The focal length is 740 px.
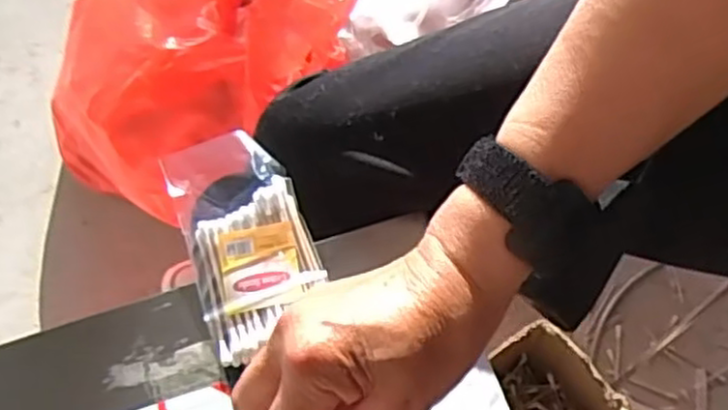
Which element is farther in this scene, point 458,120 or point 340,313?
point 458,120

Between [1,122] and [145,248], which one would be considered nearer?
[145,248]

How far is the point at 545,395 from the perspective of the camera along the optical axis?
0.731 meters

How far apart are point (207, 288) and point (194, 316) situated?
0.016 m

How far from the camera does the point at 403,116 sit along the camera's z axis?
1.249 feet

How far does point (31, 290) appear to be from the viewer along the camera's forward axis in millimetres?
889

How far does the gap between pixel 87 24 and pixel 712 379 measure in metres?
0.794

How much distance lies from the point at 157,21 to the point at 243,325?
53.8 cm

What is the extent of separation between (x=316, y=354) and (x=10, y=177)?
83.0 cm

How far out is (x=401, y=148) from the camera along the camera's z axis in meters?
0.377

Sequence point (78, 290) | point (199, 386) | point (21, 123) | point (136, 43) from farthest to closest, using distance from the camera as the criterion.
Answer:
point (21, 123) → point (78, 290) → point (136, 43) → point (199, 386)

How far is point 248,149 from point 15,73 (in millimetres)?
793

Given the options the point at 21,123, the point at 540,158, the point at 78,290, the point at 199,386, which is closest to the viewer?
the point at 540,158

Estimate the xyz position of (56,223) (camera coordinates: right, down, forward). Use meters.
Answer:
(-0.394, 0.024, 0.943)

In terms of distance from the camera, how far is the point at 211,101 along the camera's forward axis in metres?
0.893

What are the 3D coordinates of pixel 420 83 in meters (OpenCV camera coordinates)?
(0.029, -0.063, 0.382)

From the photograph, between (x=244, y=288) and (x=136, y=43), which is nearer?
(x=244, y=288)

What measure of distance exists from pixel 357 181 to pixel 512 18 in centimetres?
11.8

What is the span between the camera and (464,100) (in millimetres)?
371

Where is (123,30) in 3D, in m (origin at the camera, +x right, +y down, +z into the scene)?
(-0.266, -0.193, 0.812)

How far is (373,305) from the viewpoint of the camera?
0.973ft

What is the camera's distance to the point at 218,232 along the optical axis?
0.386 metres

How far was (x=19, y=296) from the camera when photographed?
88.5 centimetres
